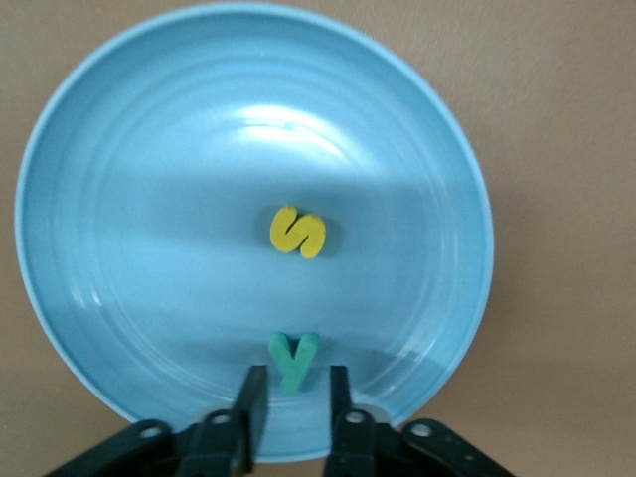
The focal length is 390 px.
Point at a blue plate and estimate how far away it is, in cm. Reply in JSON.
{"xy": [220, 114], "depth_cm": 16.2}
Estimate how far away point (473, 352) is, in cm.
19.5
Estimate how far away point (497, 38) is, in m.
0.157
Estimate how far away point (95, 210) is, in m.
0.168
